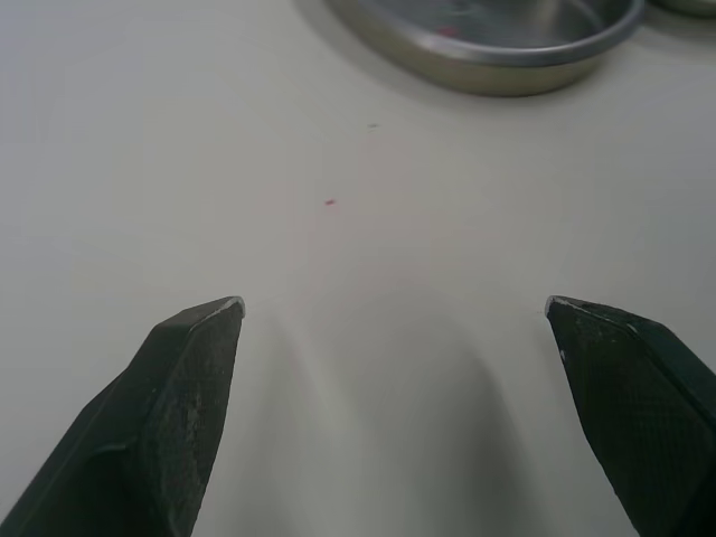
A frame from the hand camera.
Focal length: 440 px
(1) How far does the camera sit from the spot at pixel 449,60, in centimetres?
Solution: Approx. 16.3 centimetres.
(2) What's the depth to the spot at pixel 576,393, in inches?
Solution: Approx. 3.4 inches.
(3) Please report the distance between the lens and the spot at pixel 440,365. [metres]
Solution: Approx. 0.121 metres.
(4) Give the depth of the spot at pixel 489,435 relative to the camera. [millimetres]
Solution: Approx. 112 millimetres.
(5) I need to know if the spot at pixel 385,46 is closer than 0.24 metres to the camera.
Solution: Yes.
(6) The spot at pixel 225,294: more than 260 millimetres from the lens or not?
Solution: No.
